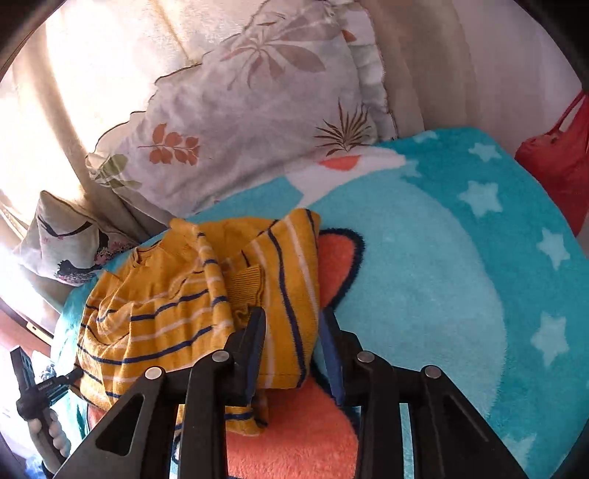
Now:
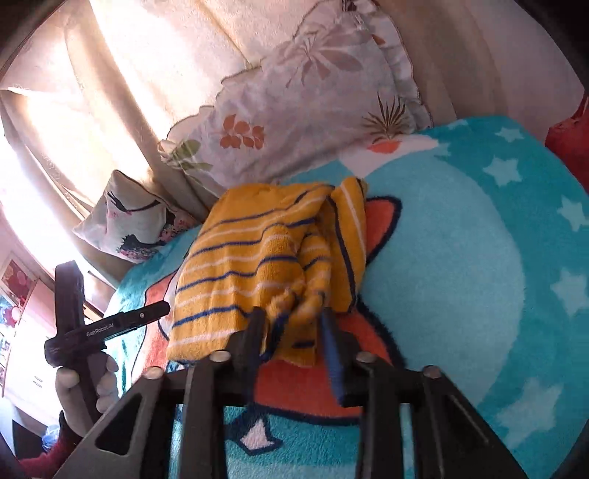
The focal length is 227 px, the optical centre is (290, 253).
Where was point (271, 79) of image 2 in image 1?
[210, 80]
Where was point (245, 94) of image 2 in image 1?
[179, 98]
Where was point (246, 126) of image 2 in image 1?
[177, 137]
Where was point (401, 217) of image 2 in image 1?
[363, 259]
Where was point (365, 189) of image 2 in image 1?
[317, 221]
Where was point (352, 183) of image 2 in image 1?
[300, 217]
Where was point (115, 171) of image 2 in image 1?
[42, 192]
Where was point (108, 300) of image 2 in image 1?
[54, 321]
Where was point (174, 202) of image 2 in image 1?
[107, 221]
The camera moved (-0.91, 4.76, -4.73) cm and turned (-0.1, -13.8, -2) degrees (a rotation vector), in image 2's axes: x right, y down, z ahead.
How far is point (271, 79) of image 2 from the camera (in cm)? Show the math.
Match in image 1: (210, 80)
Lens distortion: too large to triangulate
Estimated depth ~ 26.4 cm
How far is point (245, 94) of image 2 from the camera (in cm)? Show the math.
Match in image 1: (179, 98)
Lens distortion: too large to triangulate
Estimated depth ~ 28.6 cm
